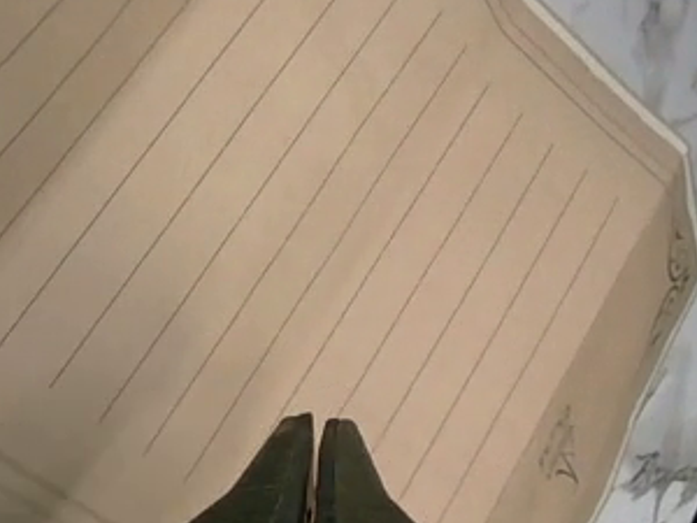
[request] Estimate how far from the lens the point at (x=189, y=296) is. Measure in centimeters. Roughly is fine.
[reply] 19 centimeters
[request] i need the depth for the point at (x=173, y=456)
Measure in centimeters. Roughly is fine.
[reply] 19 centimeters
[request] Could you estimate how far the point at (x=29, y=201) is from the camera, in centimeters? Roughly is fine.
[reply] 17 centimeters
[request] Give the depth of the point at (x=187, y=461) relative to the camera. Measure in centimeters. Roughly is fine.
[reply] 19 centimeters
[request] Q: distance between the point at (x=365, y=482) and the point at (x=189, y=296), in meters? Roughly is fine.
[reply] 0.08 meters
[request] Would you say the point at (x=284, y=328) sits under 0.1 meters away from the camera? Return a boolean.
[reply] False
